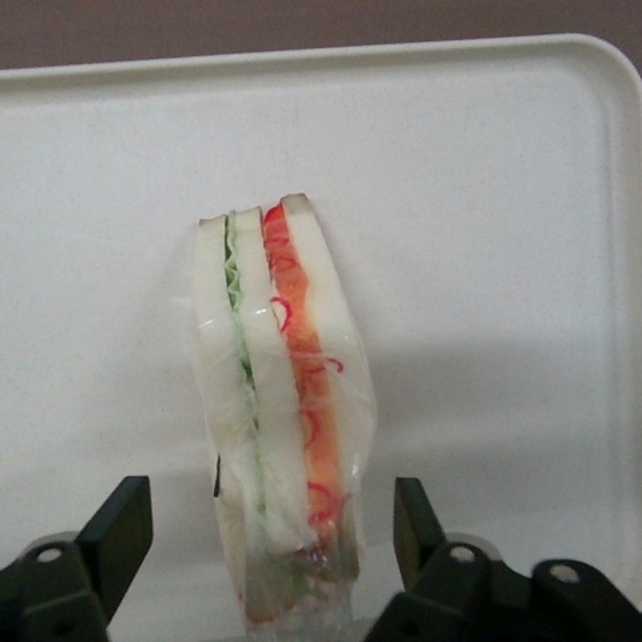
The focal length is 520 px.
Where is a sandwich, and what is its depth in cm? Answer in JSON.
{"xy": [276, 401], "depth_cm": 15.5}
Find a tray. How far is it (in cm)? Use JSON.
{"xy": [526, 268], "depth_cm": 22.7}
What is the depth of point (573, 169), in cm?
22.5
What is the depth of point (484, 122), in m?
0.220
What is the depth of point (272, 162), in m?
0.215
